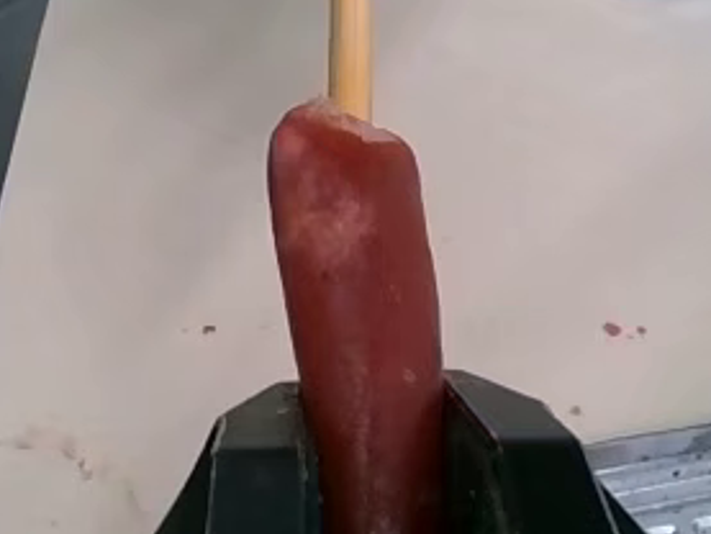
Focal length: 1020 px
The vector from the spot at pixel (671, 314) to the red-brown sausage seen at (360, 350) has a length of 0.208m.
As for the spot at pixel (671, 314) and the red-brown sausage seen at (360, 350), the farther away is the spot at pixel (671, 314).
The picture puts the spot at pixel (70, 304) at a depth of 0.270m.
